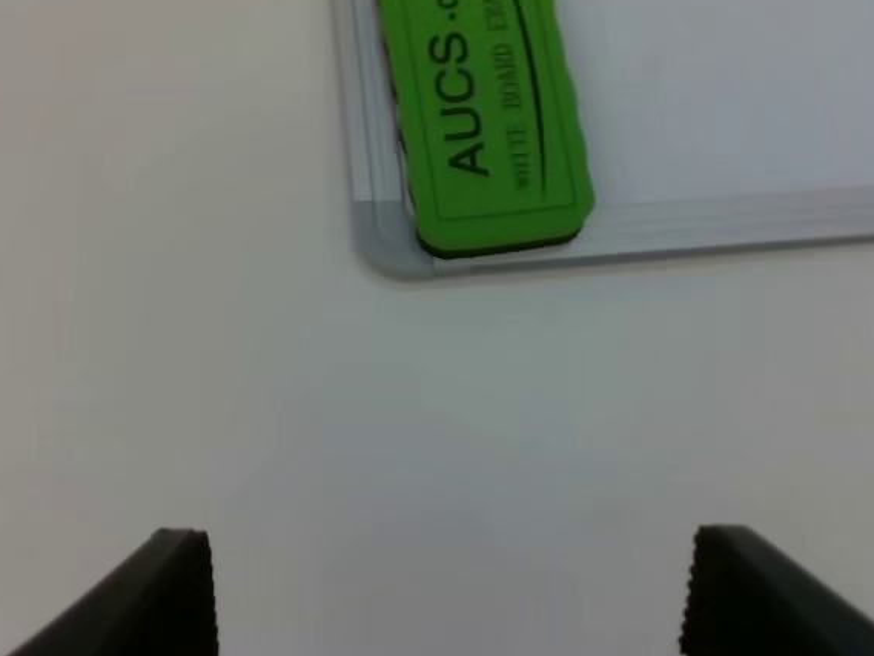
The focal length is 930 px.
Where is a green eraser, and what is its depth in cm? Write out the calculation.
Pixel: (487, 103)
Endpoints: (398, 112), (572, 82)
Span in the image = √((572 - 398)² + (112 - 82)²) = 177 px
Real span ≈ 5.8 cm
Depth = focal length · real span / span in the image = 930 · 5.8 / 177 = 30.5 cm
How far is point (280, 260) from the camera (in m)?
0.32
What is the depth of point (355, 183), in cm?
32.0
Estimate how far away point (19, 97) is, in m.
0.33
